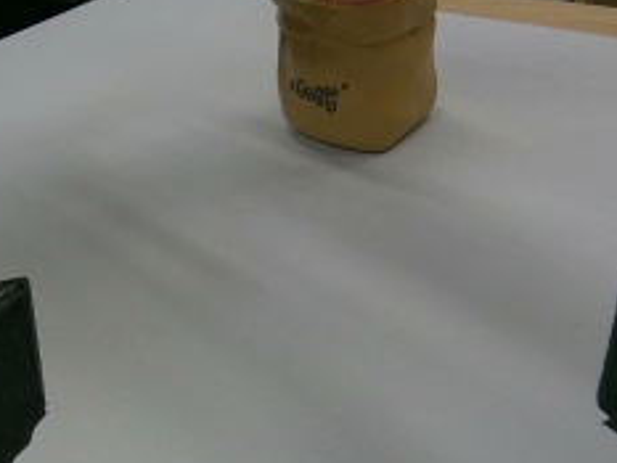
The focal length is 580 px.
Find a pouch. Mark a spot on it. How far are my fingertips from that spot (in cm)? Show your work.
Where the fingertips would meet: at (312, 292), depth ≈ 11.2 cm
Pouch: at (361, 67), depth ≈ 26.8 cm
Forward = object depth - fingertip depth = 26.8 - 11.2 = 15.6 cm
Right of the fingertips ≈ 3.5 cm
Down from the fingertips ≈ -9.6 cm
Distance = sqrt(forward^2 + right^2 + down^2) = sqrt(15.6^2 + 3.5^2 + (-9.6)^2) = 18.6 cm
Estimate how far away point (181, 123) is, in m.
0.366
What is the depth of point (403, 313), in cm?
21.4
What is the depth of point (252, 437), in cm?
18.6
